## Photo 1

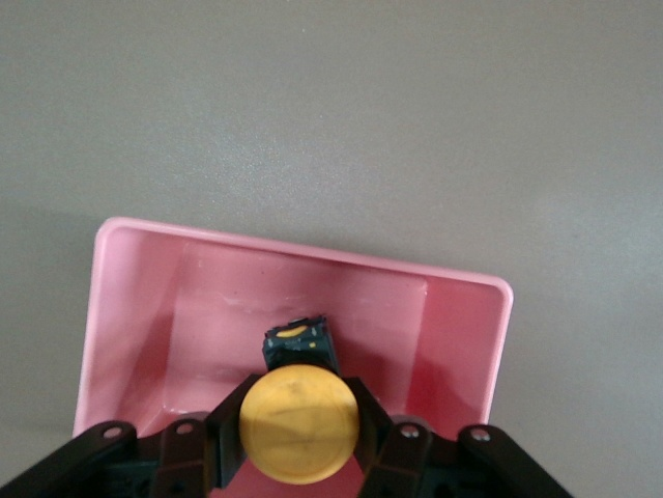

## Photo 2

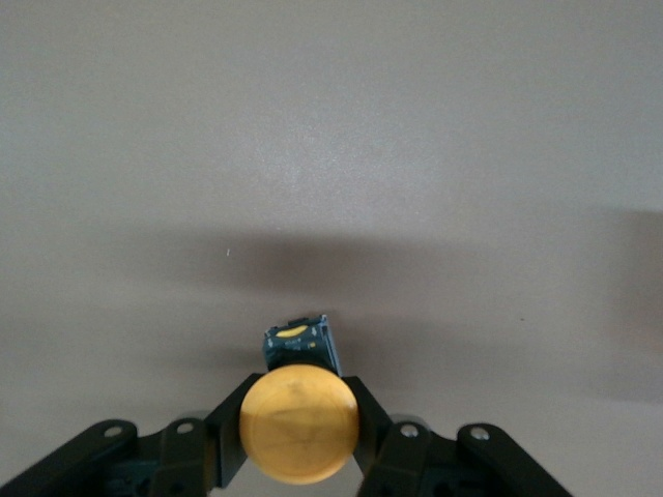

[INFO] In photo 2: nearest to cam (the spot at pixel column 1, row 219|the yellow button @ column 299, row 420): the yellow button @ column 299, row 420
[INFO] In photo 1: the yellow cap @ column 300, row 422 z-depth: 13cm
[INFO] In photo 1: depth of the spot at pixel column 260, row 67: 20cm
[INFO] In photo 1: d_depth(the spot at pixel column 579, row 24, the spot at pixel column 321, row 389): 8cm
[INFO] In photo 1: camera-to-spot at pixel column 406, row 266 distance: 15cm
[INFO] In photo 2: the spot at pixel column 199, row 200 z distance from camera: 22cm
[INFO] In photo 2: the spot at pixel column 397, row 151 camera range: 22cm
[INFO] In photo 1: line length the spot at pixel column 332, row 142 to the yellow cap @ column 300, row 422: 13cm
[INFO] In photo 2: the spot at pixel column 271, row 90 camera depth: 21cm
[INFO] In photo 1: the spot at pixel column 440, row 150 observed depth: 21cm
